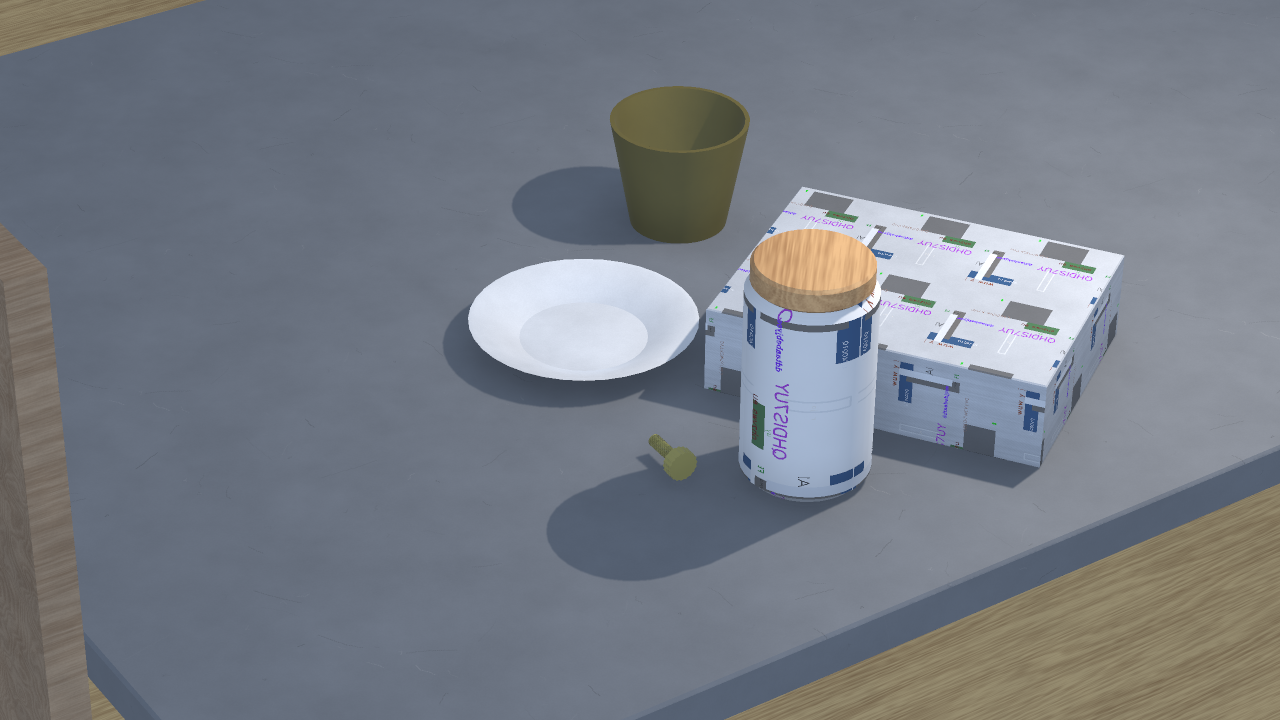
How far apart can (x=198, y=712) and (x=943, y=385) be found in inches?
19.33

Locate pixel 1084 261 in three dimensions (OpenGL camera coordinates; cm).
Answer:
(27.5, 6.1, -205.7)

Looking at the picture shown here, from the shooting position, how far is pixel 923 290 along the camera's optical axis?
79.76 inches

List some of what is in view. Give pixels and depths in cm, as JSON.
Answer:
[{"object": "cup", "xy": [679, 160], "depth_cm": 213.7}, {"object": "jar", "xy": [809, 365], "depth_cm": 187.8}]

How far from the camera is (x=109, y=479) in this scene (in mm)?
1949

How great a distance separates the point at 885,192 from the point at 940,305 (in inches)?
9.76

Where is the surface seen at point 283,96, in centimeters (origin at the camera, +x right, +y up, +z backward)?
(-25.3, 18.7, -235.3)

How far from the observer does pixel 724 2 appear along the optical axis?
8.155ft

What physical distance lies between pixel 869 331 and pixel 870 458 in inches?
3.78

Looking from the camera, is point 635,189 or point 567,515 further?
point 635,189

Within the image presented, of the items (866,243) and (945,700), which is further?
(945,700)

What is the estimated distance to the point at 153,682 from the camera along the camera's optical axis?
1787 millimetres

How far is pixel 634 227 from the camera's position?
86.57 inches

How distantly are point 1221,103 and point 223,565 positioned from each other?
86.0 centimetres

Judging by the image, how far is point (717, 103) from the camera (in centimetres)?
220.3

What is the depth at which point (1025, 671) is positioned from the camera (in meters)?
2.88

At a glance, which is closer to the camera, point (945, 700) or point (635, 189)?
point (635, 189)

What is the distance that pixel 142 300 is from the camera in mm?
2118
